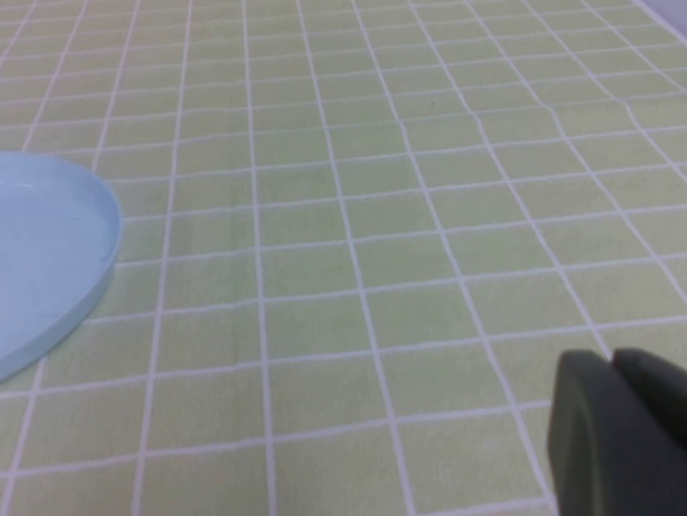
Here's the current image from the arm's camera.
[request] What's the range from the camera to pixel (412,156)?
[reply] 44.0 cm.
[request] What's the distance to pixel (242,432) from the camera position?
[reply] 28.4 cm.
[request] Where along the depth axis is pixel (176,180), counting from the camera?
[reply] 42.5 cm.
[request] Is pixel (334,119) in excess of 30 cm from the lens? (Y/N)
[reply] Y.
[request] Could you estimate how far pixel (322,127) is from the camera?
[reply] 47.0 cm.
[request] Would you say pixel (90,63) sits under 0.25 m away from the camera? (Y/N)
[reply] N.
